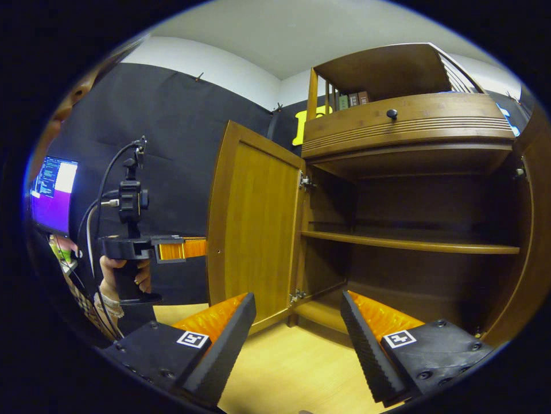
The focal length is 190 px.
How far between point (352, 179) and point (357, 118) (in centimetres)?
35.1

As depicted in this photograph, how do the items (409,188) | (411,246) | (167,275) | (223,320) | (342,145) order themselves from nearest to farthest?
(223,320), (411,246), (342,145), (409,188), (167,275)

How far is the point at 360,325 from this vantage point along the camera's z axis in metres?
0.08

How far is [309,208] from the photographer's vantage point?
535 mm

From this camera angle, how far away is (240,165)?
0.36 metres

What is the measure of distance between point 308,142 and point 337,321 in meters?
0.58

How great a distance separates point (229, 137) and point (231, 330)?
350 mm

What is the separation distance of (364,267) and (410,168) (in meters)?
0.48

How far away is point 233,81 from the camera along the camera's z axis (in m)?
1.51

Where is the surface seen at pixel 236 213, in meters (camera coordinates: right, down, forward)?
(-0.078, 0.014, 0.358)

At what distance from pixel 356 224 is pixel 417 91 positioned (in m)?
0.80

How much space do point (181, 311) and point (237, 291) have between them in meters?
0.34

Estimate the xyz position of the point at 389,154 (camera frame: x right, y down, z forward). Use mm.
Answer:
(253, -139, 342)

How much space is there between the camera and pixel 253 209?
0.39 meters

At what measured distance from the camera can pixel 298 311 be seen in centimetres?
47.5

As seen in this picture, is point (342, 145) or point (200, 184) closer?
point (342, 145)

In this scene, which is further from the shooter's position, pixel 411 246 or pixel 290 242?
pixel 290 242

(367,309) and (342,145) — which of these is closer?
(367,309)

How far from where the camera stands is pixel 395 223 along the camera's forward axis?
0.57m

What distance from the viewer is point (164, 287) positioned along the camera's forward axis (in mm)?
745

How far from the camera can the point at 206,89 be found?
2.990 ft

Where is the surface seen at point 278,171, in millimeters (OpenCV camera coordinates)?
(5, -98, 441)

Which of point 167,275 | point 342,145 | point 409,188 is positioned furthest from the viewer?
point 167,275
